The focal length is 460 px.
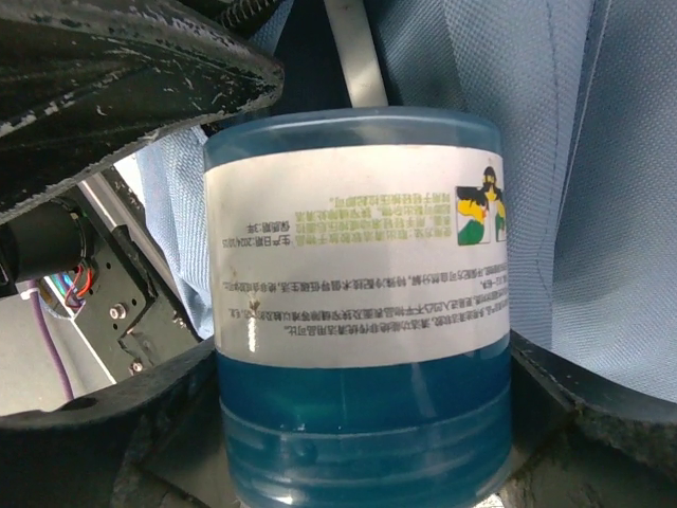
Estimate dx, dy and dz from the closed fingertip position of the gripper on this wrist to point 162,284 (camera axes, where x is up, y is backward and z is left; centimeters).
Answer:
(-0.6, -24.9, 15.8)

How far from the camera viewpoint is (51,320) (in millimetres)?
484

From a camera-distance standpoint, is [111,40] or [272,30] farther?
[272,30]

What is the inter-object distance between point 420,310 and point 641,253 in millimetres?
98

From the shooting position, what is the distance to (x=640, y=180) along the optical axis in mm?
128

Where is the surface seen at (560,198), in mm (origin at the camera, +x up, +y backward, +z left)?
(15, -121, -61)

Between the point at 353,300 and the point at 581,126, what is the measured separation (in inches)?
3.88

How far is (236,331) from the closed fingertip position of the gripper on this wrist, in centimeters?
6.8

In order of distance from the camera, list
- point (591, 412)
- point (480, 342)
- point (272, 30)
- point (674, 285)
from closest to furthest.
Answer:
point (591, 412), point (480, 342), point (272, 30), point (674, 285)

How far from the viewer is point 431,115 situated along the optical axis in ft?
0.267

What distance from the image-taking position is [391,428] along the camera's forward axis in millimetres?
77

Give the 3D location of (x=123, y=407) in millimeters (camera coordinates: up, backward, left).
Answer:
(-23, -71, 32)

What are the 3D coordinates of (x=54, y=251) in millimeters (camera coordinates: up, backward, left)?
(2, -391, 234)

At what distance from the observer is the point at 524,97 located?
0.109 meters

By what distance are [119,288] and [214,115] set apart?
1.139 ft

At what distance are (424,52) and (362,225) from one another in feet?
0.213

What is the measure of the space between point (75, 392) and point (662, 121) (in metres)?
0.547

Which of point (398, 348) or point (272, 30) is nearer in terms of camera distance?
point (398, 348)

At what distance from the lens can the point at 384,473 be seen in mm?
77

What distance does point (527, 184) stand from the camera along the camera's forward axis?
4.65 inches

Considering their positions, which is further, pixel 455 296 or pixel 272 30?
pixel 272 30

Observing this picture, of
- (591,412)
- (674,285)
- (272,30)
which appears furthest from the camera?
(674,285)

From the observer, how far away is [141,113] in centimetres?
10.1

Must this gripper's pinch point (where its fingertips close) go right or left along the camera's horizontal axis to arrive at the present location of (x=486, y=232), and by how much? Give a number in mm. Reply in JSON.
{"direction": "right", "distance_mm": 19}

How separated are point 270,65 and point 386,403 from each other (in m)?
0.078

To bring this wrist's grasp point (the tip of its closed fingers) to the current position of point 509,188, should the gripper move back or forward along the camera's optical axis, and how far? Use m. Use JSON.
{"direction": "back", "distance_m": 0.030}

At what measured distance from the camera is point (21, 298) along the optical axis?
49.7 centimetres
